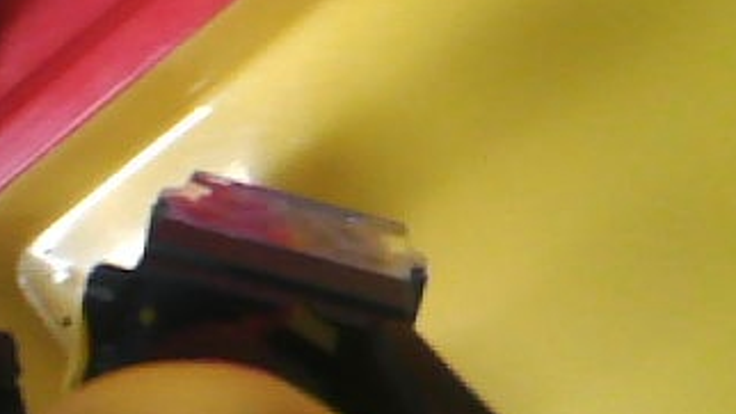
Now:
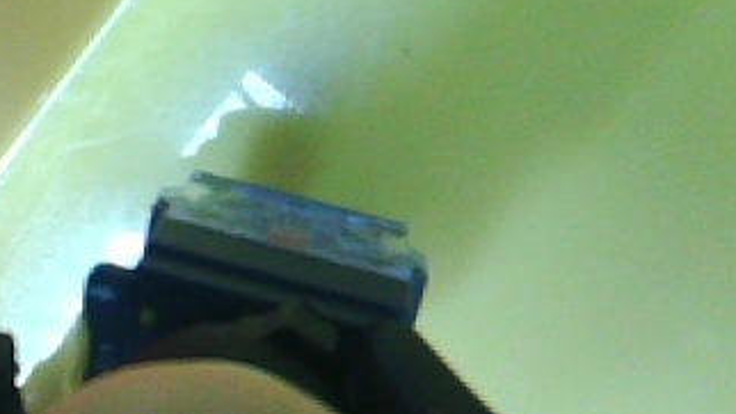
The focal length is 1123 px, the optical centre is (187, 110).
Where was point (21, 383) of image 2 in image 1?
on the gripper
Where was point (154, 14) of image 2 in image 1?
out of view
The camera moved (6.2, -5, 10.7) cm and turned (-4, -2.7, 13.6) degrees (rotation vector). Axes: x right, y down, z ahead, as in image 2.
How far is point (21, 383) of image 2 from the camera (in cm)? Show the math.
In image 1: it moves with the camera, so can't triangulate
Depth ≈ 10.2 cm
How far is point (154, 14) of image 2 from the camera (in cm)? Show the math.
In image 1: out of view, so can't triangulate
Depth ≈ 19.1 cm
